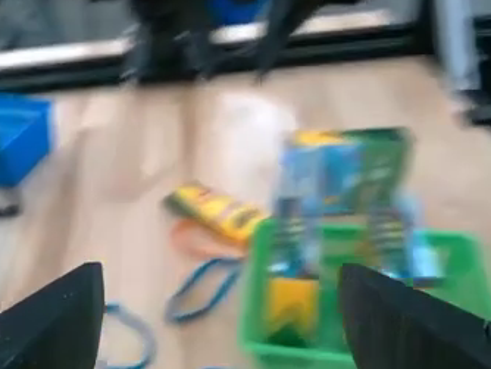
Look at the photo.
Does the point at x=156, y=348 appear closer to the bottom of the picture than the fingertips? Yes.
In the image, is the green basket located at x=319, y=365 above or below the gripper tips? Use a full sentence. In the image, the green basket located at x=319, y=365 is below the gripper tips.
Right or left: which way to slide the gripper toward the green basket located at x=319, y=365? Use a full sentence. Relative to my fingers, the green basket is on my right.
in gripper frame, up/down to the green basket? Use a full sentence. The up/down move of the end effector in its own frame that lines it up with the green basket is 13.5 cm down.
